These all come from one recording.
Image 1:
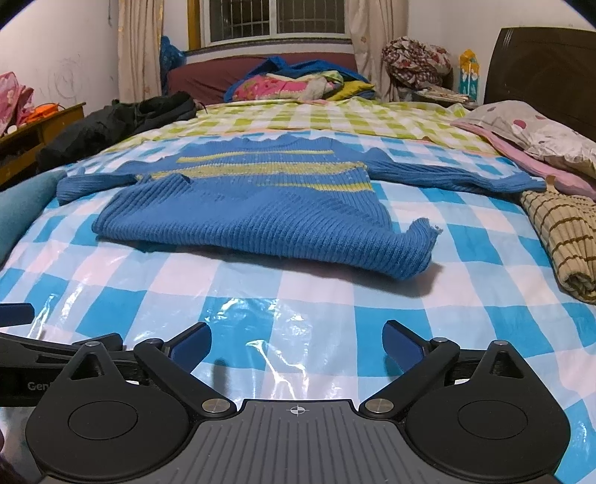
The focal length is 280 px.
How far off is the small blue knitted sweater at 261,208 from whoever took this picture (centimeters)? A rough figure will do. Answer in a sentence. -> Its depth is about 24 cm.
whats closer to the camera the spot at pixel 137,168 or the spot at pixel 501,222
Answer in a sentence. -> The spot at pixel 501,222 is in front.
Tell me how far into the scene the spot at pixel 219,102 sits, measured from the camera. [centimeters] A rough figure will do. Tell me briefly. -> Roughly 199 cm from the viewpoint.
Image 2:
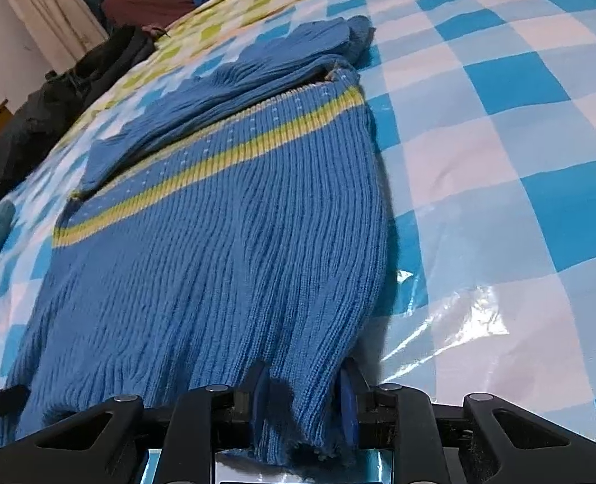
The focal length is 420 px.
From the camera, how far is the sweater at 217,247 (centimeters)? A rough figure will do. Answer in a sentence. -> It's about 25 cm away.
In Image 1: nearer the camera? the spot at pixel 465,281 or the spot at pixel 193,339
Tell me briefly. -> the spot at pixel 193,339
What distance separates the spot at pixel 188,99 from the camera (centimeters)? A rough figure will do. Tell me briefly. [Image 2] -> 42 cm or so.
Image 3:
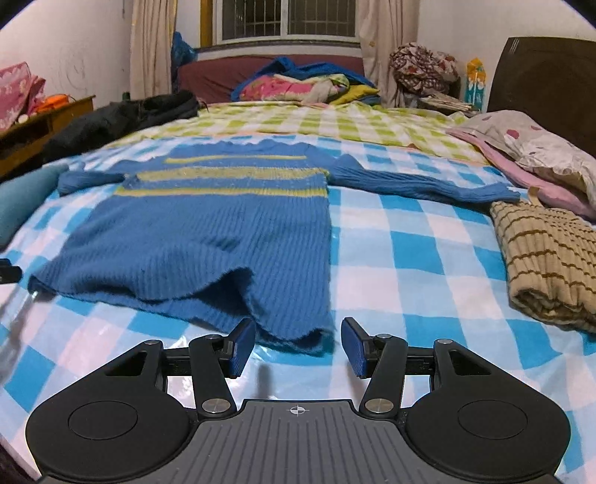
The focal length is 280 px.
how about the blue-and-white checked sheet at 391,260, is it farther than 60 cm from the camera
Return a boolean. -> False
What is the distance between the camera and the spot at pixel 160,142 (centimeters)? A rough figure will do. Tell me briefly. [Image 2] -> Roughly 39 cm.
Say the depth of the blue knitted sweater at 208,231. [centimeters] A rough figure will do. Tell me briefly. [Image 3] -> Roughly 29 cm.
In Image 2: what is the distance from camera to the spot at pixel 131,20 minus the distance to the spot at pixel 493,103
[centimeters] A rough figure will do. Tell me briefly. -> 195 cm farther.
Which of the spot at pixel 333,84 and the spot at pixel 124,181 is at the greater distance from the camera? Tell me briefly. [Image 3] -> the spot at pixel 333,84
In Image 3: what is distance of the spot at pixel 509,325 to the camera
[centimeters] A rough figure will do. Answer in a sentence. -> It's 21 cm away.
